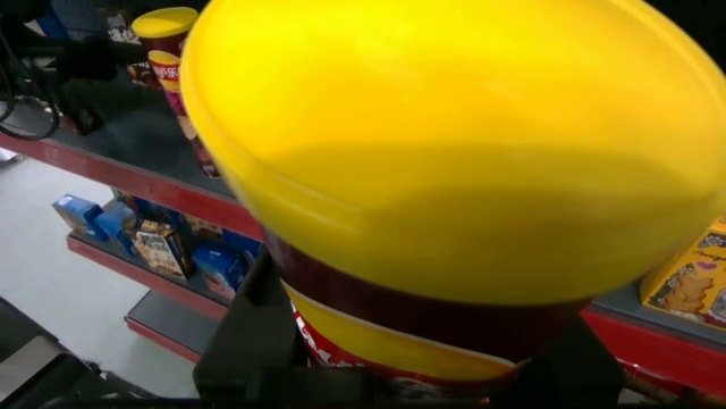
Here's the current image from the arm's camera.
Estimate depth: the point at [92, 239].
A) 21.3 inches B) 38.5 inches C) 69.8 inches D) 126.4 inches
B
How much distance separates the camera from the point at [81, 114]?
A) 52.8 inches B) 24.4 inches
B
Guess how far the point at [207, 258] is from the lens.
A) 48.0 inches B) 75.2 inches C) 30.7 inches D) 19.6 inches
C
